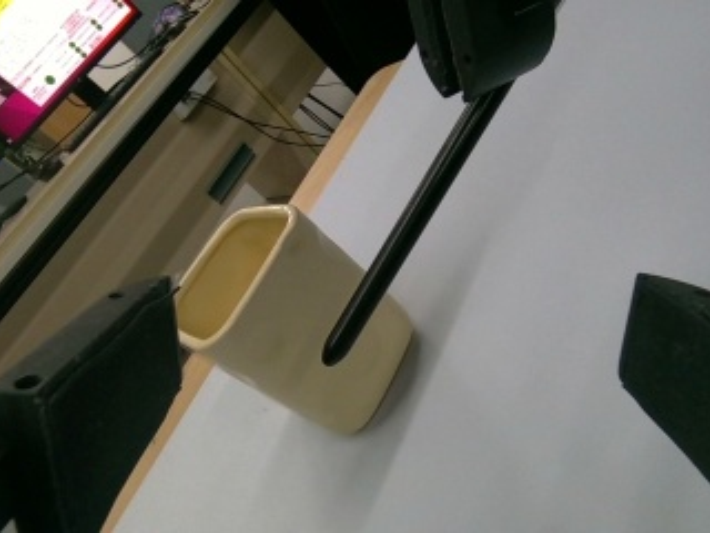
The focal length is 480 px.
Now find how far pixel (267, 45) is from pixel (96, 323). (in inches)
65.9 in
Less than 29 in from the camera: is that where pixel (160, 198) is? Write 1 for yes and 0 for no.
0
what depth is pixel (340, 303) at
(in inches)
9.5 in
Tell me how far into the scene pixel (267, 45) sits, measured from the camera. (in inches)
61.4 in
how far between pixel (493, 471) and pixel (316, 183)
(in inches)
15.7 in
